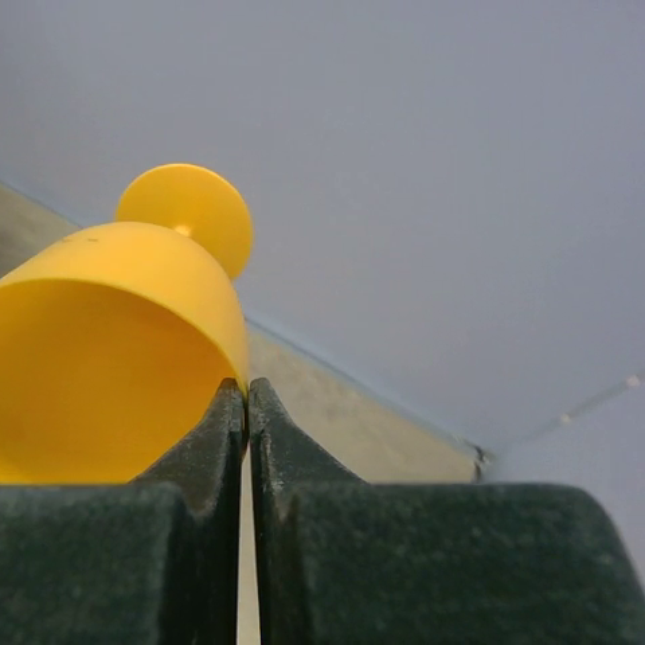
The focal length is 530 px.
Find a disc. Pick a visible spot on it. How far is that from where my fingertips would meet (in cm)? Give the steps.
Where the fingertips would meet: at (244, 385), depth ≈ 15.0 cm
Disc: at (183, 198), depth ≈ 26.9 cm
Forward = object depth - fingertip depth = 26.9 - 15.0 = 11.9 cm
Right of the fingertips ≈ -3.2 cm
Down from the fingertips ≈ -8.3 cm
Distance = √(forward² + right² + down²) = √(11.9² + (-3.2)² + (-8.3)²) = 14.9 cm
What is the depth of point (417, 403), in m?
0.788
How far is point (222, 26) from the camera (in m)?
0.540
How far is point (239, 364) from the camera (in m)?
0.143
